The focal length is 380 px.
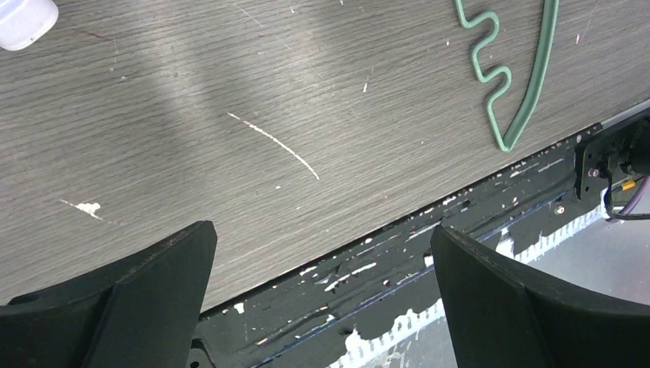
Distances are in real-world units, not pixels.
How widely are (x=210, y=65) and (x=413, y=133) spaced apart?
16.0 centimetres

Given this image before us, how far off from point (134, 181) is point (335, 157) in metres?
0.132

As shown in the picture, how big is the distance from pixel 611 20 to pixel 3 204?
0.505 m

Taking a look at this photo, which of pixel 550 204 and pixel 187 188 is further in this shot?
pixel 550 204

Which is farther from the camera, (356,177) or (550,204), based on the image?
(550,204)

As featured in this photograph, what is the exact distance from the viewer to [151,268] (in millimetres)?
97

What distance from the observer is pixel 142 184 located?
0.221 m

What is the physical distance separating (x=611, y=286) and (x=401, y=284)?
40.2 centimetres

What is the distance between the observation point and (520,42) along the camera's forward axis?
0.317 m

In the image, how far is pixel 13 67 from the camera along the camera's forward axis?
7.08 inches

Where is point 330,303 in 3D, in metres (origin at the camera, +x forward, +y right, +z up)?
(0.311, 0.005, -0.099)

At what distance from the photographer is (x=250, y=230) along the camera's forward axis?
261 millimetres

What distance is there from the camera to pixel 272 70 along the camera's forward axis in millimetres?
234

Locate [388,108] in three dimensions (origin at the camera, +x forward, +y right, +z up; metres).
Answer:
(0.280, 0.048, 0.056)

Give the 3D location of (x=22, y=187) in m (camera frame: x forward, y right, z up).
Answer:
(0.195, -0.158, -0.002)

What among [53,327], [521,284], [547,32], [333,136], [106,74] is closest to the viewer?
[53,327]

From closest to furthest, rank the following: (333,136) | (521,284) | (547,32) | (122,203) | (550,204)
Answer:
(521,284)
(122,203)
(333,136)
(547,32)
(550,204)

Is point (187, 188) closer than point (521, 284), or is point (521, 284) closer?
point (521, 284)

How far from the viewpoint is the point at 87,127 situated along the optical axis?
200 mm

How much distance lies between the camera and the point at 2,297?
0.676ft

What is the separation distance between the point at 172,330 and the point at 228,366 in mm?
200

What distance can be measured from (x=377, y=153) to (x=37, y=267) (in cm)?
22.7

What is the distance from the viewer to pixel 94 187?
0.690 feet
